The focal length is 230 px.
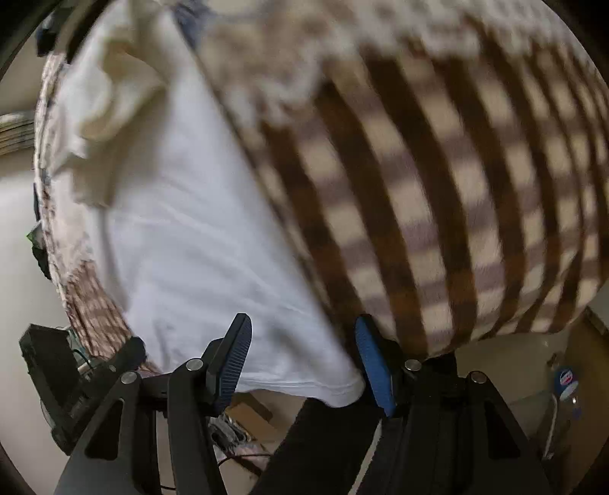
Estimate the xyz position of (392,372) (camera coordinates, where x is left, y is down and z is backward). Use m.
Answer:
(-0.033, 0.043, -0.077)

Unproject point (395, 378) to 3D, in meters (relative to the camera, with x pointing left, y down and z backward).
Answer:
(-0.034, 0.044, -0.074)

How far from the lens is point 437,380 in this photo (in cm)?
6.8

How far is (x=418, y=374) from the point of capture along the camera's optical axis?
72 mm

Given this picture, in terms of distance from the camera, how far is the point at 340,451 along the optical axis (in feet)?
0.871

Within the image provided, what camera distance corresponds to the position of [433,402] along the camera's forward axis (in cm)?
5.7

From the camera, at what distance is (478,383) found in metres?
0.060

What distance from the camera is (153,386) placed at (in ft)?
0.216

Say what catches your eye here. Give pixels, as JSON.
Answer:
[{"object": "white garment", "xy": [198, 236]}, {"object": "bottle", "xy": [567, 381]}]

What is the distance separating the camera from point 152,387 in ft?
0.213

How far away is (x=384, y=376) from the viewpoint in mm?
79
